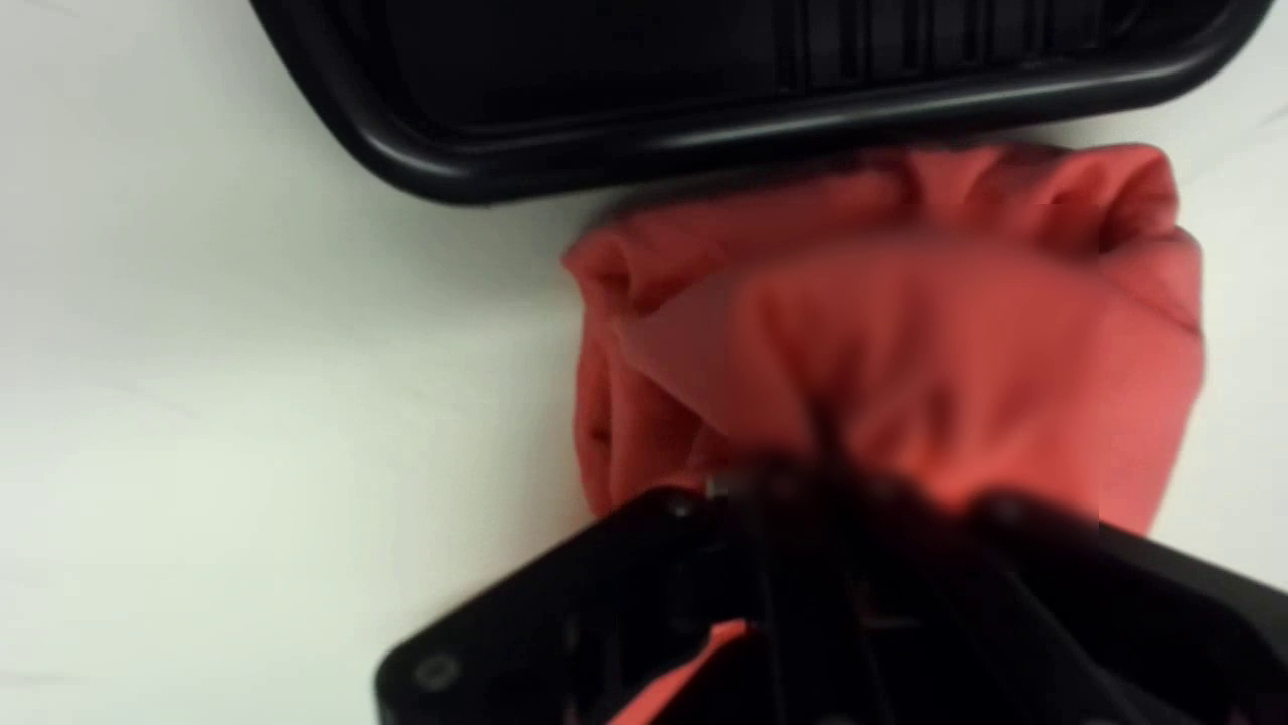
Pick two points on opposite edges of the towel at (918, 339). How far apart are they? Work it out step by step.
Actual size ≈ 14.8 cm
Endpoints: (581, 339), (1202, 339)
Size in pixels = 1202 - 581 = 621 px
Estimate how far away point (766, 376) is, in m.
0.141
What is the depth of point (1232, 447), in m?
0.267
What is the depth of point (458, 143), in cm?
17.7
